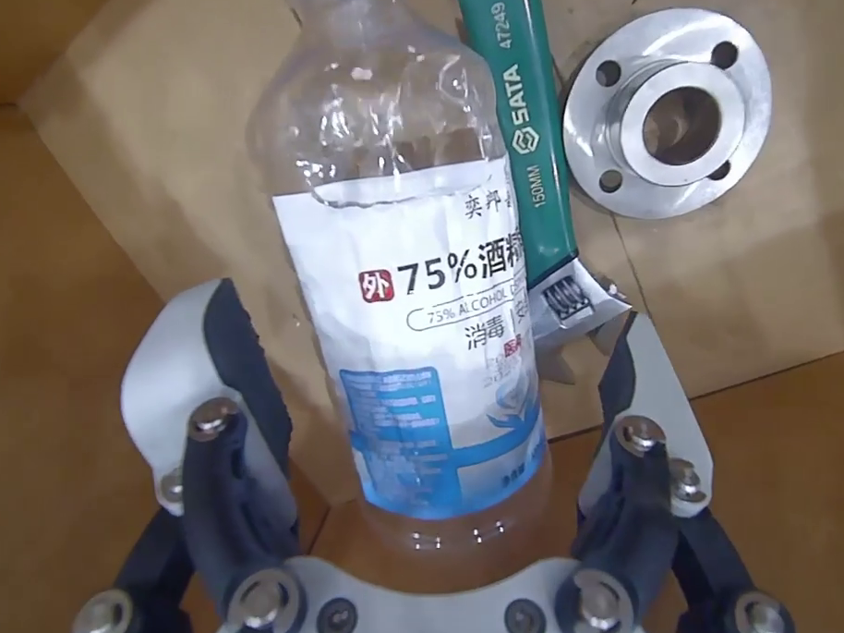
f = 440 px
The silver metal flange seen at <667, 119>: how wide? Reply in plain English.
From the image, the width of the silver metal flange seen at <667, 119> is estimated at 6.4 centimeters.
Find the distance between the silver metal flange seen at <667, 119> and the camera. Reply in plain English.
From the lens, the silver metal flange seen at <667, 119> is about 14.5 centimeters away.
